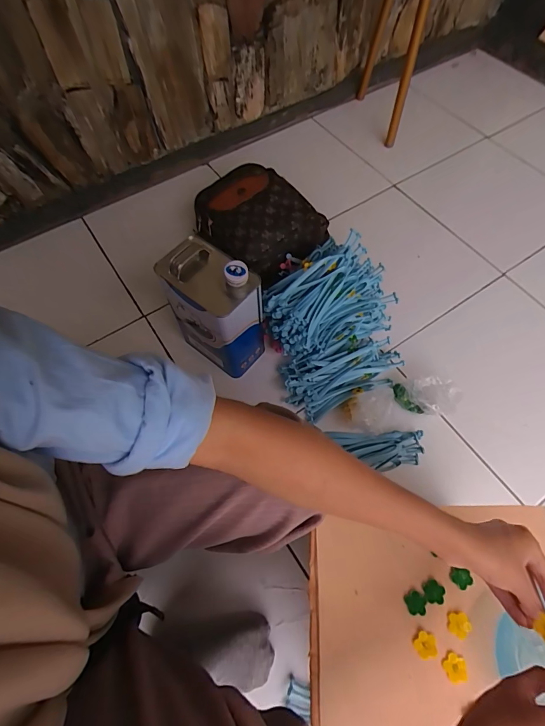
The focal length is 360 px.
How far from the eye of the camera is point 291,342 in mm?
710

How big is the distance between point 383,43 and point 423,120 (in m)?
0.27

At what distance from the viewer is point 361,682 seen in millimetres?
358

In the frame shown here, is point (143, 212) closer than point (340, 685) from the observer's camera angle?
No

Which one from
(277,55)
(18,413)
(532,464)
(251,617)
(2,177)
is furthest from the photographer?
(277,55)

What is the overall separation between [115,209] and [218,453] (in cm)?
92.6

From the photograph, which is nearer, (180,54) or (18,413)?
(18,413)

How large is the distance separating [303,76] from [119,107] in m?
0.52

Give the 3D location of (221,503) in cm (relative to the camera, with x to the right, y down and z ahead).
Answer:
(-4.9, 13.5, 34.6)

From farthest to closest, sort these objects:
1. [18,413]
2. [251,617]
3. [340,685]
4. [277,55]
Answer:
[277,55] > [251,617] > [340,685] > [18,413]

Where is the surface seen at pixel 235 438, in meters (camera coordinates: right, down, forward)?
(-0.028, 0.058, 0.274)

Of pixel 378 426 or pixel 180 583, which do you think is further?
pixel 378 426

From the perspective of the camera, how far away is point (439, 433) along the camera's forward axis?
717 millimetres

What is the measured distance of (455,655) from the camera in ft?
1.23

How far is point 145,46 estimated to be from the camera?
780 millimetres

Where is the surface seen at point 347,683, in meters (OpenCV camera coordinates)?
(0.074, 0.317, 0.357)

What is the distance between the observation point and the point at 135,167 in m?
0.94

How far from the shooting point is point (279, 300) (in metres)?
0.69

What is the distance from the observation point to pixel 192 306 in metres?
0.60

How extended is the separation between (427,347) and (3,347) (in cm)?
78.7

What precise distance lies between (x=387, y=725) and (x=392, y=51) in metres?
1.58

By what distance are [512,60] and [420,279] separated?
3.216ft

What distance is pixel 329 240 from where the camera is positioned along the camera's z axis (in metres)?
0.75
